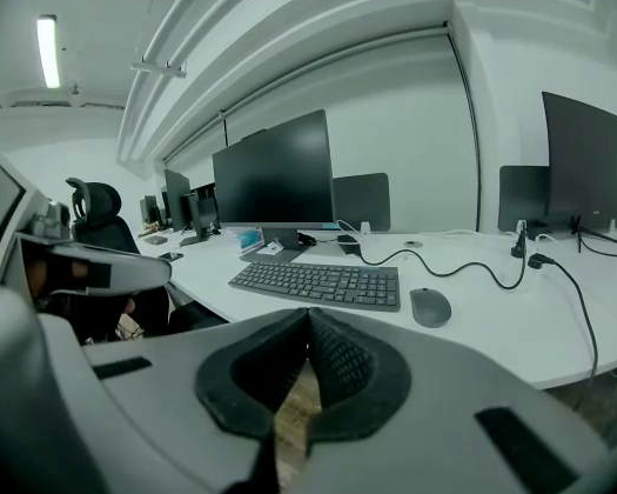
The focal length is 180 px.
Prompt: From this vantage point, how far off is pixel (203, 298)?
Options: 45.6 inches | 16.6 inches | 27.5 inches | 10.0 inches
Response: 16.6 inches

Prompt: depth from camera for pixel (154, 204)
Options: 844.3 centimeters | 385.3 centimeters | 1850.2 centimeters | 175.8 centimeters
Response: 175.8 centimeters

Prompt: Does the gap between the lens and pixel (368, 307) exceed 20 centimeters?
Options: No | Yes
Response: Yes

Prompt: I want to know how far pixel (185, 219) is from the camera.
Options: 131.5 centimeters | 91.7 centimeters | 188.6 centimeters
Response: 91.7 centimeters

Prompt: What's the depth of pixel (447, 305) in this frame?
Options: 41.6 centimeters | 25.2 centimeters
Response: 25.2 centimeters

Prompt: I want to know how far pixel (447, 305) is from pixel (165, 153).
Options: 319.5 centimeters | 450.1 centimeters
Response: 319.5 centimeters

